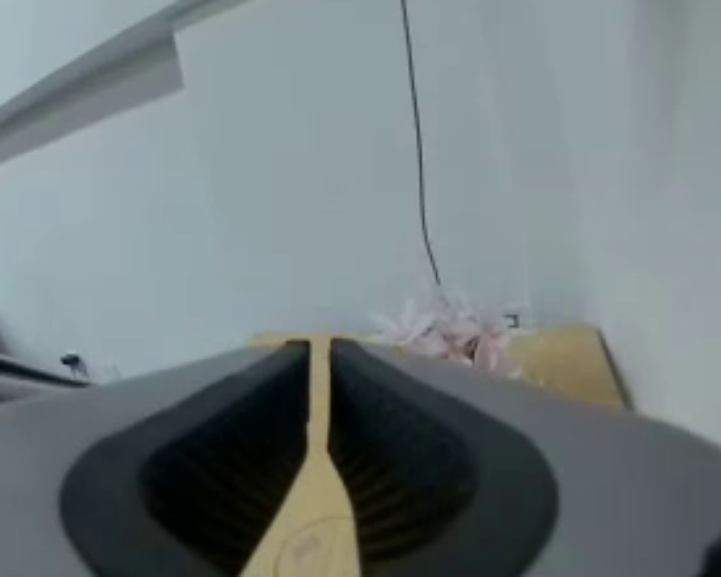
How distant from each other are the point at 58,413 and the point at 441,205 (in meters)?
0.702

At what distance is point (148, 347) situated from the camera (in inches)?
51.09

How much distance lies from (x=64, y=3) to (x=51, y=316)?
132.0 centimetres

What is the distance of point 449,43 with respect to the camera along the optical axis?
574mm

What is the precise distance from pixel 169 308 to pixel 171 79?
0.684m

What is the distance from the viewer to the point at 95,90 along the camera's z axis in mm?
910

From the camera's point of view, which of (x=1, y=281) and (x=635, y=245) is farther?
(x=1, y=281)

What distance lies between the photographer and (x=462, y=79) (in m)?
0.599

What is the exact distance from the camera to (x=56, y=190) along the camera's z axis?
115.3cm

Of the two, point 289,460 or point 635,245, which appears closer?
point 289,460

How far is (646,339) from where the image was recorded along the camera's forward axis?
0.398 m

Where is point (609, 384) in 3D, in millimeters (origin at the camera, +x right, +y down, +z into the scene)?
(313, 137, 493)

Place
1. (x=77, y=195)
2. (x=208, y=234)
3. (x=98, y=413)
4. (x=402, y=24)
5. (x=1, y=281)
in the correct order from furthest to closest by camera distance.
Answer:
(x=1, y=281)
(x=77, y=195)
(x=208, y=234)
(x=402, y=24)
(x=98, y=413)

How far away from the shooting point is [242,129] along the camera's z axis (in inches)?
29.93

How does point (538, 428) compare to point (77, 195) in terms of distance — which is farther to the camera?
point (77, 195)

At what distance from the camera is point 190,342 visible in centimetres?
119.9

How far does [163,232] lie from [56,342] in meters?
1.069

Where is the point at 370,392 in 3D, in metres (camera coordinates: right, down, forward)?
(0.003, 0.024, 0.095)

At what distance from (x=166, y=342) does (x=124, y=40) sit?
3.051 feet

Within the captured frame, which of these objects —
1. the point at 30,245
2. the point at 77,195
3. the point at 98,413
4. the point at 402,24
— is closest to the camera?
the point at 98,413

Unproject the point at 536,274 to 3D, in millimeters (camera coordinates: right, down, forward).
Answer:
(308, -14, 694)

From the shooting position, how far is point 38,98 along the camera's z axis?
978 millimetres

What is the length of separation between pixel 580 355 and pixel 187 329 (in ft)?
3.390
